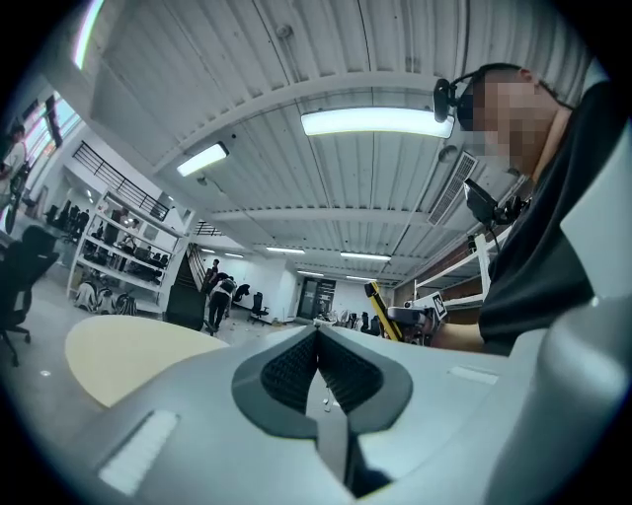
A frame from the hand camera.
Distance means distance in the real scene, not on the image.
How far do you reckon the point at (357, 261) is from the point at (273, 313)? roughly 3.44 metres
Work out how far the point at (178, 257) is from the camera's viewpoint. roughly 2.78 metres
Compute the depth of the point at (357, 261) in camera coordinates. roughly 4.69 metres
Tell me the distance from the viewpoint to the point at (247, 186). roughly 2.50 metres
